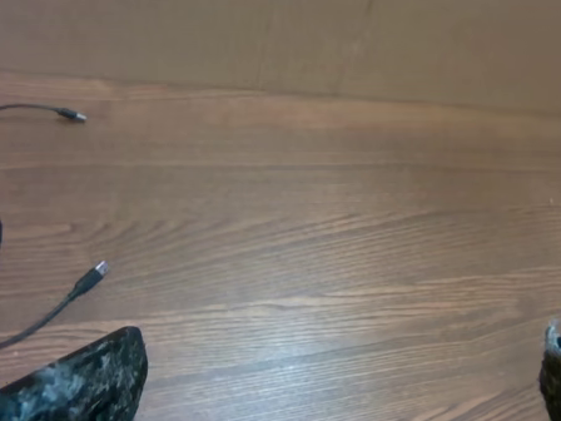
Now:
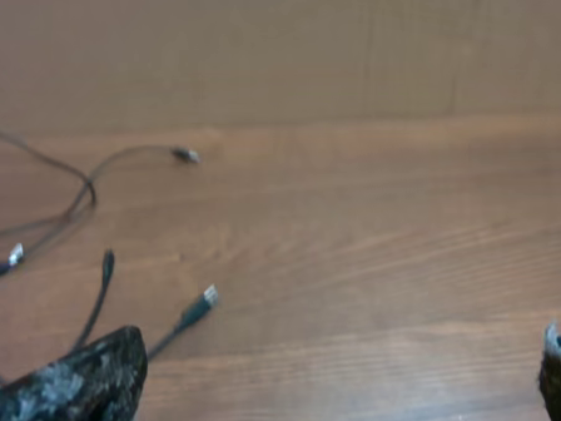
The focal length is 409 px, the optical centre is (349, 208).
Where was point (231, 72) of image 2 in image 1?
[122, 30]
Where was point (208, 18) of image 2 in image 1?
out of view
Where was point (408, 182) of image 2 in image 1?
[286, 166]
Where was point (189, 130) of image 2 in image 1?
[74, 79]
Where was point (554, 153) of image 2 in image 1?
[412, 149]
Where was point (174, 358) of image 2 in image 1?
[69, 322]
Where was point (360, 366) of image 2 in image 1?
[224, 330]
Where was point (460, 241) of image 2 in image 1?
[318, 228]
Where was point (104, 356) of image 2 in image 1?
on the gripper
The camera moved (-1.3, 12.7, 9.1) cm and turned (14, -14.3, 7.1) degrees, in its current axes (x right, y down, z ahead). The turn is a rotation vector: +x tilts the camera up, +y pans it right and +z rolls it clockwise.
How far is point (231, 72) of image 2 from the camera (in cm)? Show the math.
In image 1: (122, 30)
Lens distortion: small
Without the rotation = (122, 30) rotated by (-14, 14.3, -7.1) degrees = (240, 169)
Disparity in y = 169 - 72 = 97 px
Pixels from centre = 169 - 208 = -39 px
Depth = (focal length * move down - pixels from centre * move ahead) / disparity = (409 * 12.7 - (-39) * 9.1) / 97 = (5194.3 - (-354.9)) / 97 = 5549.2 / 97 = 57.2 cm
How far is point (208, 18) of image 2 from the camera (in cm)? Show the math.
In image 1: out of view, so can't triangulate
Depth ~ 51.9 cm
